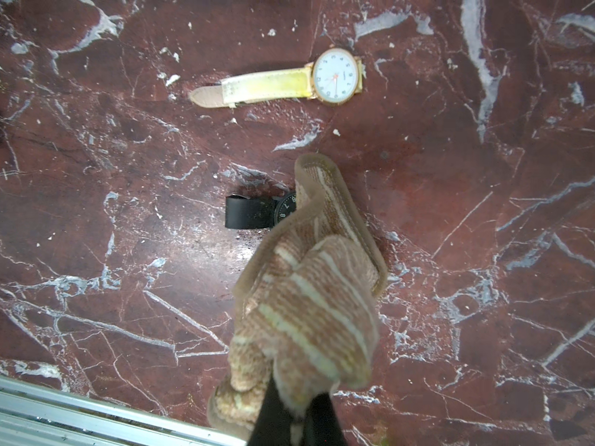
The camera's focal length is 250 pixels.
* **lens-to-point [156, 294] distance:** 9 in
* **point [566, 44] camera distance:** 6 in
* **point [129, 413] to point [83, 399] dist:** 2 in
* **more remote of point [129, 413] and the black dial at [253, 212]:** point [129, 413]
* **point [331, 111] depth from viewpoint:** 7 in
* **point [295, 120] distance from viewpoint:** 7 in
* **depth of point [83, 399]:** 11 in
